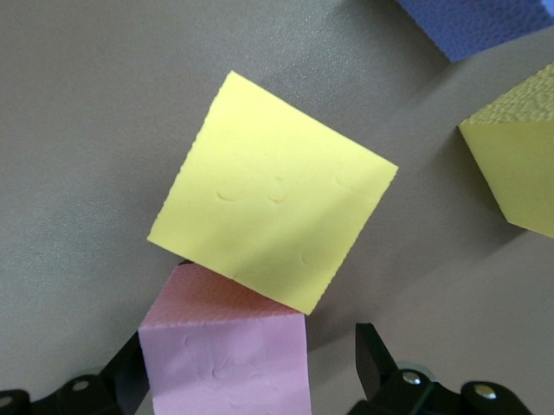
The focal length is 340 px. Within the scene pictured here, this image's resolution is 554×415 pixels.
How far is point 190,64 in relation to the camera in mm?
152

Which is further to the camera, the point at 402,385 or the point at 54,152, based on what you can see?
the point at 54,152

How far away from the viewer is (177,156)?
0.161 m

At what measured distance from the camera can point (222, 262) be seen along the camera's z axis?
0.109 metres

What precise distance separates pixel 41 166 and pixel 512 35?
20.5 cm

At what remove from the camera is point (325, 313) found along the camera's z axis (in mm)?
184

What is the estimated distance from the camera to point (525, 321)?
192mm

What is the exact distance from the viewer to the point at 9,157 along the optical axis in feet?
0.510

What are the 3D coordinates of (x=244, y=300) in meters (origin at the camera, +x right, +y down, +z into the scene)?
(-0.013, 0.034, 0.126)

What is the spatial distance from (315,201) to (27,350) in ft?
0.592

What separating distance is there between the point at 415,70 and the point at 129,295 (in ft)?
0.597

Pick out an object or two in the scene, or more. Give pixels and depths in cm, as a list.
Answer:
- pink block [228,367]: 11.7 cm
- yellow block [273,226]: 10.8 cm

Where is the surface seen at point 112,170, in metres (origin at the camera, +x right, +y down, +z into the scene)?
(-0.080, -0.018, 0.160)

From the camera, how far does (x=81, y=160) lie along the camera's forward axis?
158 mm

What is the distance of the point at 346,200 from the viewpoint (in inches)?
4.25

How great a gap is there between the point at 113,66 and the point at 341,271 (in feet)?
0.487
